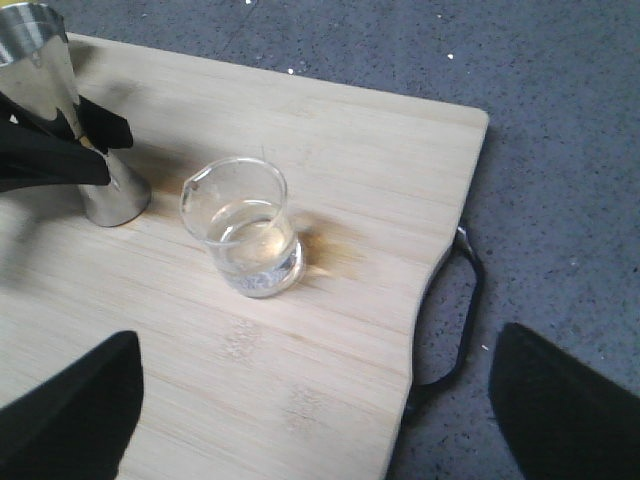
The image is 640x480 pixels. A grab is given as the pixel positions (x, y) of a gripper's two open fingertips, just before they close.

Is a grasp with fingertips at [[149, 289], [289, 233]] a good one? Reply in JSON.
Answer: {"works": false, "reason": "finger_hits_object"}

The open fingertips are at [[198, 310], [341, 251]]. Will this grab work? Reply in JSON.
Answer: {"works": false, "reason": "slips"}

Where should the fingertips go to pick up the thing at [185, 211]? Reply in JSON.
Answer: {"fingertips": [[181, 262], [313, 202]]}

